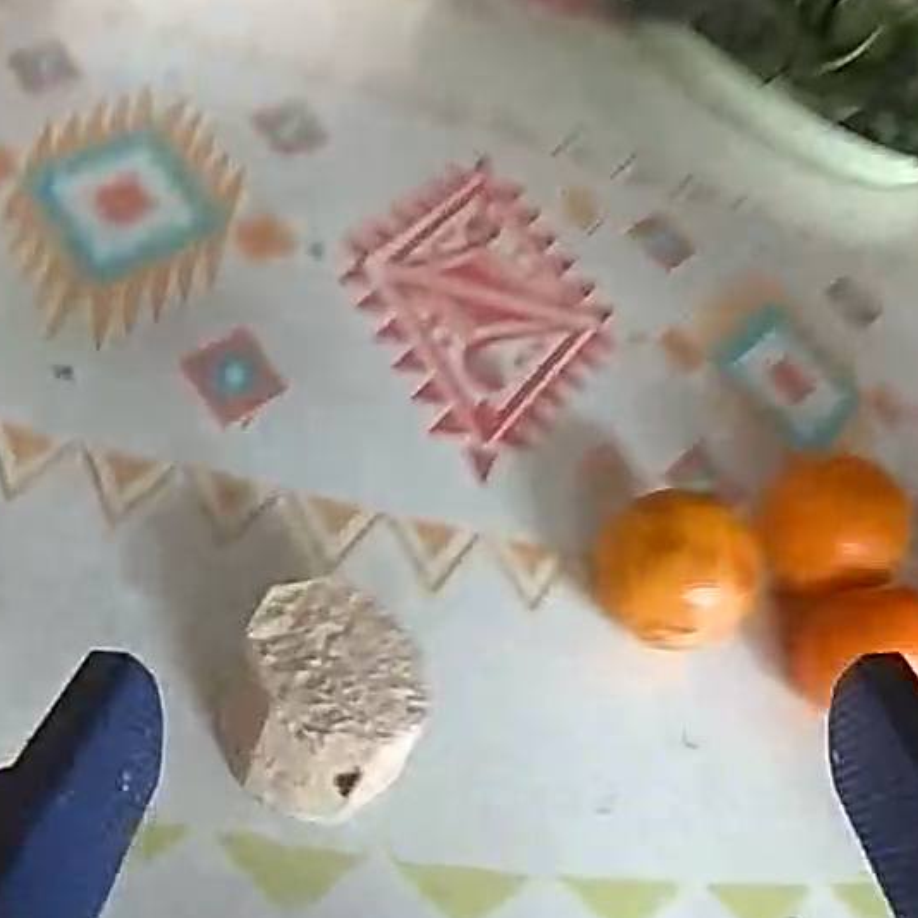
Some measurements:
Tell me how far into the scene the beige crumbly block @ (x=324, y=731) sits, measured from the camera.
15.4 cm.
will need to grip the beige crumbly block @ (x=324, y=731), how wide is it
2.8 cm.
